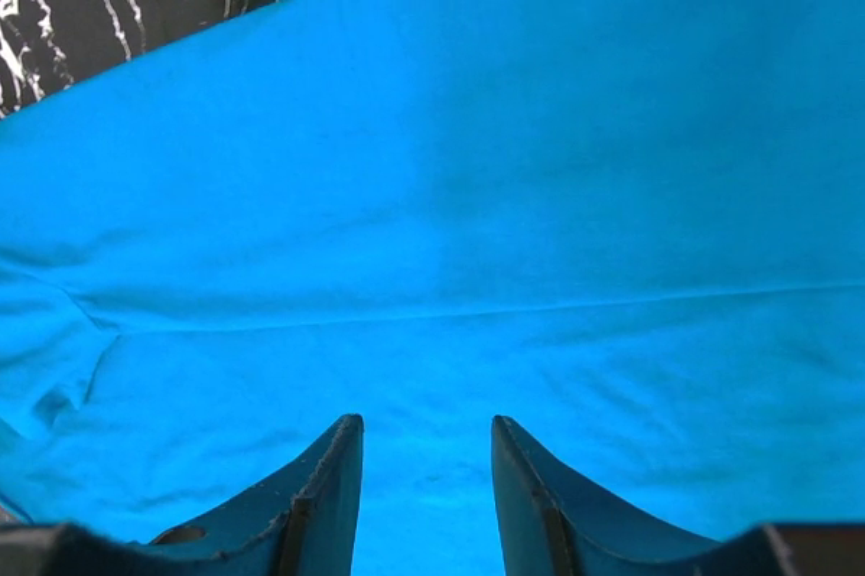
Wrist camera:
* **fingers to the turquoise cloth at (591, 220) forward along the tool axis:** 8.4 centimeters
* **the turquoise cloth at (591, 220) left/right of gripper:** right
